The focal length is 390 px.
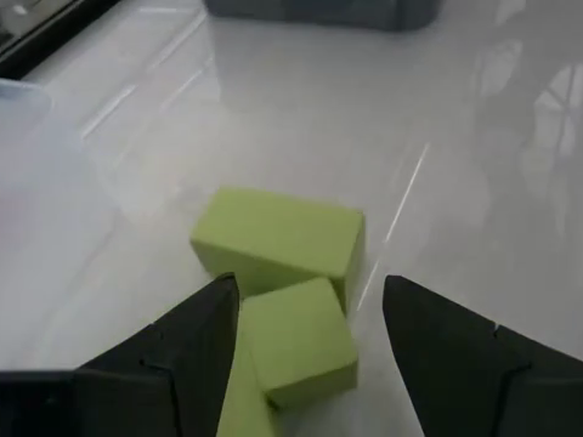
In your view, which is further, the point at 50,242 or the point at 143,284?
the point at 50,242

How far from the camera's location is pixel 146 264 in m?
0.175

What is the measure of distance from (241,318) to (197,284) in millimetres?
45

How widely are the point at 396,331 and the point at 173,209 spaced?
0.431ft

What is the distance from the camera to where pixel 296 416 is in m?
0.130

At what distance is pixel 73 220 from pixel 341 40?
19.5 cm

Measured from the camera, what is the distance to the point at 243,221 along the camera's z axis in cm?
14.6

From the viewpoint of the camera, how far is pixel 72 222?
0.643 ft

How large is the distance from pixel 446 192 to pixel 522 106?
7.0 cm

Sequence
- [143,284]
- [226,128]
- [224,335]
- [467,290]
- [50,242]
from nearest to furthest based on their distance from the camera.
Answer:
[224,335]
[467,290]
[143,284]
[50,242]
[226,128]

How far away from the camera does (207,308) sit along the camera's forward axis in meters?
0.081

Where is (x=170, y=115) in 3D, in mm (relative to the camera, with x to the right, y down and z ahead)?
(-74, -63, 238)

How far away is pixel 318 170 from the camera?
0.637ft

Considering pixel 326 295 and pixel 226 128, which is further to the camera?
pixel 226 128

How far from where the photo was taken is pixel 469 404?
68mm

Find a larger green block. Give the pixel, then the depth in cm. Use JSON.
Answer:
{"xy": [279, 244], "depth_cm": 13.7}

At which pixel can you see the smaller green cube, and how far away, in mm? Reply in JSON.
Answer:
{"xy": [298, 340], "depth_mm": 119}

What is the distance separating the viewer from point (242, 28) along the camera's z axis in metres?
0.286

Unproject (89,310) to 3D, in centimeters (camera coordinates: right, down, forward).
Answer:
(-8.7, 3.9, 16.5)
